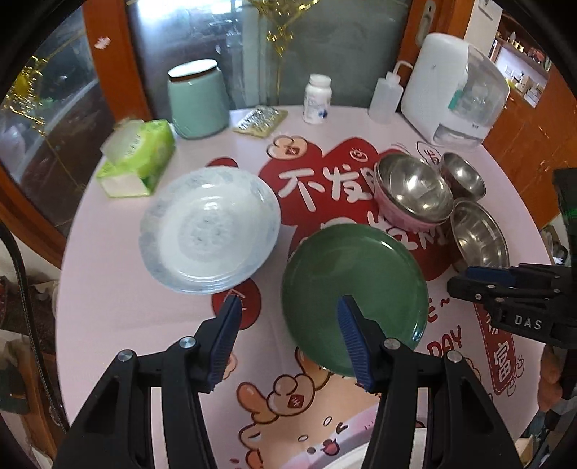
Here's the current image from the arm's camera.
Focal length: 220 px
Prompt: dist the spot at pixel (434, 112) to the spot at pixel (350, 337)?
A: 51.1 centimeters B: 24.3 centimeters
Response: A

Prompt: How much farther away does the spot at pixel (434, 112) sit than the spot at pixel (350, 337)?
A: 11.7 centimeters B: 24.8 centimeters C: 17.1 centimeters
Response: B

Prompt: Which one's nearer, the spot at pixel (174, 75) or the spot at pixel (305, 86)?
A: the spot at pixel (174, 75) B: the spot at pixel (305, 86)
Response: A

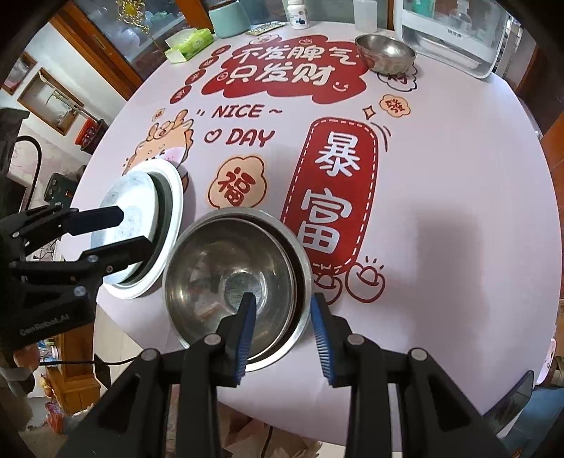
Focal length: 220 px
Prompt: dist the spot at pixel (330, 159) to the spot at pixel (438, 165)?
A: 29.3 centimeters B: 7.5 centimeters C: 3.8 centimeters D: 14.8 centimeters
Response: D

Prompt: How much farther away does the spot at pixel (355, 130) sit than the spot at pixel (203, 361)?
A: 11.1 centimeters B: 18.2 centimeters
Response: B

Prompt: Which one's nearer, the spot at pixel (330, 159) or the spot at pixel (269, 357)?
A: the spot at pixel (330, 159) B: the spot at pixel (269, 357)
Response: B

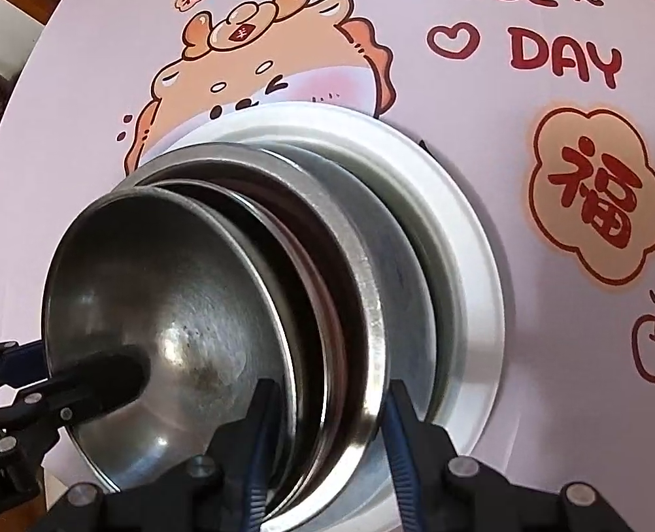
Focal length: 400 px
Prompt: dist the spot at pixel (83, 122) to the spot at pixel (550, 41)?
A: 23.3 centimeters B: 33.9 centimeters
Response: B

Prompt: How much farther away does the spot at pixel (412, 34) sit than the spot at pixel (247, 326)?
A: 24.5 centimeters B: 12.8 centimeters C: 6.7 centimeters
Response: C

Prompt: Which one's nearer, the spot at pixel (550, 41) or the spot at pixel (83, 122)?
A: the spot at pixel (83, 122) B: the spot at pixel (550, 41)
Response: B

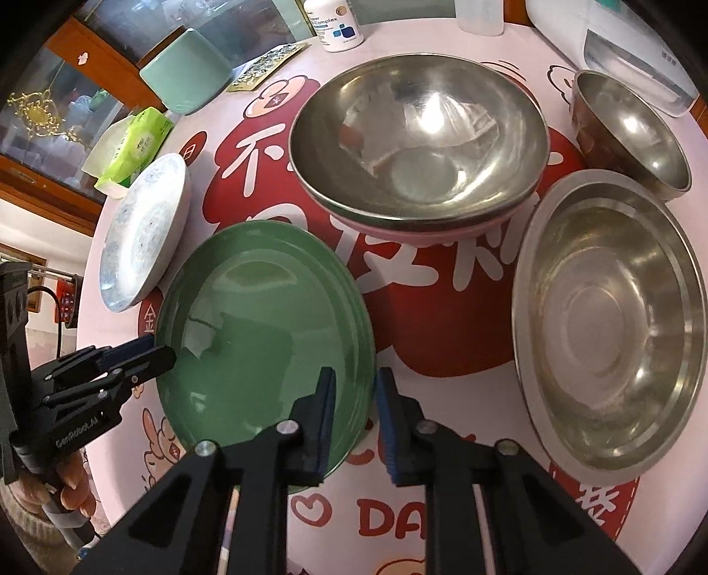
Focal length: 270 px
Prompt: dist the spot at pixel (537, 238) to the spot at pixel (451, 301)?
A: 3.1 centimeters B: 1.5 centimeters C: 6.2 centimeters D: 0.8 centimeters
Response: C

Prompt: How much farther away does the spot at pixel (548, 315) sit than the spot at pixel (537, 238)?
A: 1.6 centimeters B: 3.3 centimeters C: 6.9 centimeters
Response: B

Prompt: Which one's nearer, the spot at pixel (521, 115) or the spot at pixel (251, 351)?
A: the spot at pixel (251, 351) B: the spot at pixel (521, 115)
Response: B

